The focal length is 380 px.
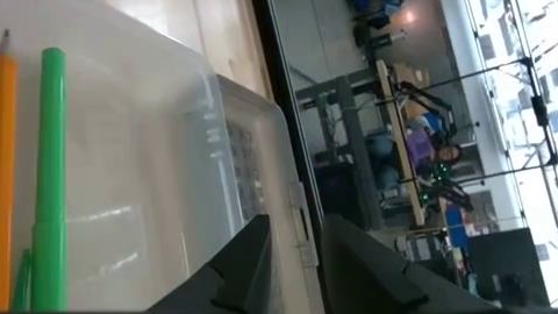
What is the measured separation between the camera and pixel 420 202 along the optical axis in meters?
2.786

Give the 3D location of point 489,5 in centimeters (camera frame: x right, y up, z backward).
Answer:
(191.0, 137.3, -349.0)

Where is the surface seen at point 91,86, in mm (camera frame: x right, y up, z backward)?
(-95, 36, -189)

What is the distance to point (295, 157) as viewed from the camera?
0.399 m

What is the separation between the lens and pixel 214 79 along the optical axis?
232mm

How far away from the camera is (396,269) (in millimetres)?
72

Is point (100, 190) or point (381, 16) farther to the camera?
point (381, 16)

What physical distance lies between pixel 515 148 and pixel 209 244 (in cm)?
384.1

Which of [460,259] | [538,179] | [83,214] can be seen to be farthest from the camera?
[538,179]

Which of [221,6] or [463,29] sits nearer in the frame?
[221,6]

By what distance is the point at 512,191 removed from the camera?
3385 mm

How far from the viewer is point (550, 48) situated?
131.46 inches

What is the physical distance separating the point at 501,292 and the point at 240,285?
9.607ft

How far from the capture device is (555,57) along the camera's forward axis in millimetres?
3334

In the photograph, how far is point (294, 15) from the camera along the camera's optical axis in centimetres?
362.2

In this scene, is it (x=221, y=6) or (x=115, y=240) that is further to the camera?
(x=221, y=6)

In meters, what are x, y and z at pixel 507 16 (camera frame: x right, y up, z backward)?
(2.034, 1.246, -3.432)

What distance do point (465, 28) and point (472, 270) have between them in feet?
7.234

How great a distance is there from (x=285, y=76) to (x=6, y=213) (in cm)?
31.8

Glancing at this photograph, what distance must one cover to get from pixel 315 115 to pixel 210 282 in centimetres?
317.7

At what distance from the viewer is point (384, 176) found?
113.52 inches

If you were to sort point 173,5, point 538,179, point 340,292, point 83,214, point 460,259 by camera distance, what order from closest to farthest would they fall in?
point 340,292 < point 83,214 < point 173,5 < point 460,259 < point 538,179

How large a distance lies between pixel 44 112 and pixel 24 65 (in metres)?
0.024
